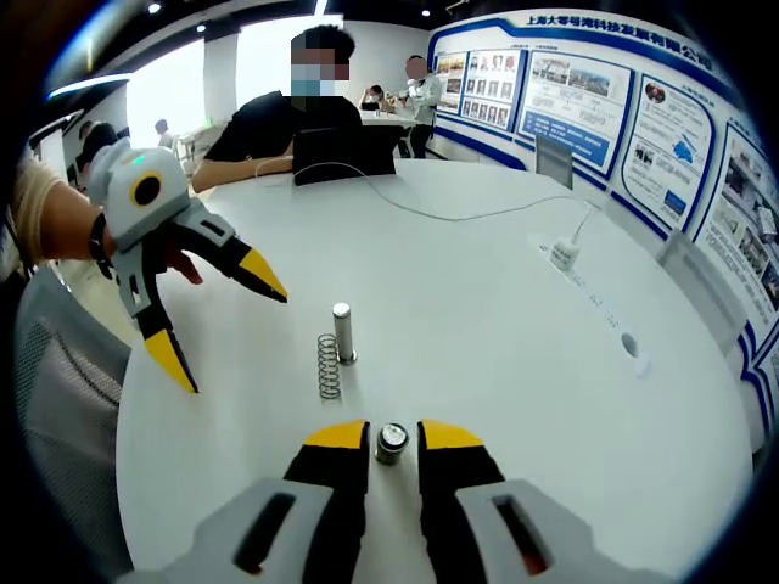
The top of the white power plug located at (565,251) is 4 cm above the work surface.
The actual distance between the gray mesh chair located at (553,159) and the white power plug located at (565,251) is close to 164 cm.
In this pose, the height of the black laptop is 10 cm.
